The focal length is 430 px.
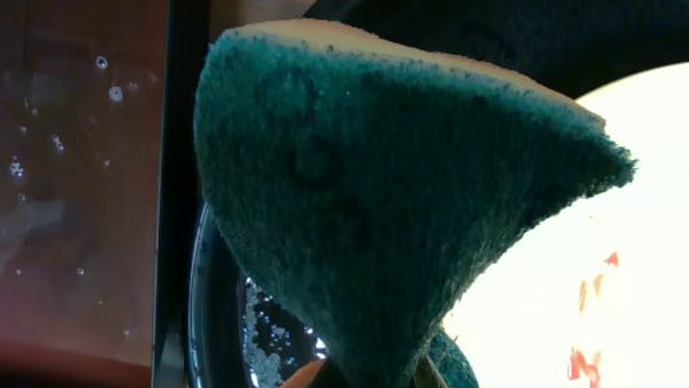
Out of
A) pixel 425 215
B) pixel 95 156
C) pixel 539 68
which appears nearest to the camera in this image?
pixel 425 215

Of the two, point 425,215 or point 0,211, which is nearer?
point 425,215

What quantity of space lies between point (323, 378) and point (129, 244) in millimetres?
145

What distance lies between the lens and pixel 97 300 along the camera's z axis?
7.74 inches

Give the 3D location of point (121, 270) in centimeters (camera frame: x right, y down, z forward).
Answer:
(-9.5, 3.3, 19.2)

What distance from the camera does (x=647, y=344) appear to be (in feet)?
0.572

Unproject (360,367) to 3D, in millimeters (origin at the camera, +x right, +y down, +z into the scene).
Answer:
(3, 30, 75)

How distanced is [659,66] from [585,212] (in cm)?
5.9

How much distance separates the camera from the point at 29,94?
17.7 centimetres

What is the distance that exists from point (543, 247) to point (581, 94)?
2.39 inches

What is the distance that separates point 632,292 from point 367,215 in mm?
160

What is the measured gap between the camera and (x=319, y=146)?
6.7 cm

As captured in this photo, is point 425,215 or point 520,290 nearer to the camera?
point 425,215

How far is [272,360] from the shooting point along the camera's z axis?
193mm

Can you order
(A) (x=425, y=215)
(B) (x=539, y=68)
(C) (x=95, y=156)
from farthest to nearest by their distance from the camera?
(C) (x=95, y=156) > (B) (x=539, y=68) > (A) (x=425, y=215)

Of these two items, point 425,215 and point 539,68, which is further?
point 539,68

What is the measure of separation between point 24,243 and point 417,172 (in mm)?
197

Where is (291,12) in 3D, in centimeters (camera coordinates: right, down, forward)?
(-1.9, -6.5, 15.9)

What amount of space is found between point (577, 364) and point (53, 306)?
0.767ft

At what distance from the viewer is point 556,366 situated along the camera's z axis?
180 mm

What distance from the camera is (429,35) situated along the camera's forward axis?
154 millimetres

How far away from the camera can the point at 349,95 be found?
0.064 meters

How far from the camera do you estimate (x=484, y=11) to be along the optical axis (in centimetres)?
15.1
